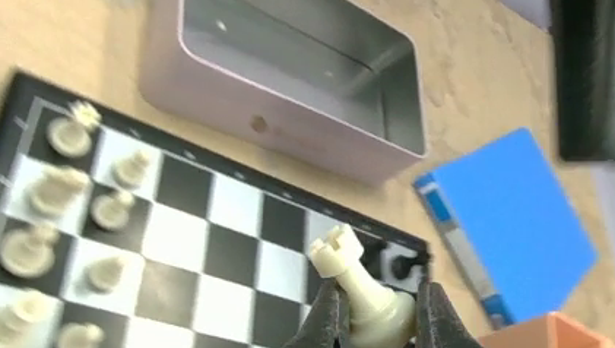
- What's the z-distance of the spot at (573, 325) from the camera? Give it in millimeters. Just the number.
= 393
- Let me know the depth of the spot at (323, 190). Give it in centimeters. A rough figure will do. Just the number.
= 44
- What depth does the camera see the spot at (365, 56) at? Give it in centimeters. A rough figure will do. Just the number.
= 51
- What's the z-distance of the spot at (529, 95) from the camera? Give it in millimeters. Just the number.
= 701
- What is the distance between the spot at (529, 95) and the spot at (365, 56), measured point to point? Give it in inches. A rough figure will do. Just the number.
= 11
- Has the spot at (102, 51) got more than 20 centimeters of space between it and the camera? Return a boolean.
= true
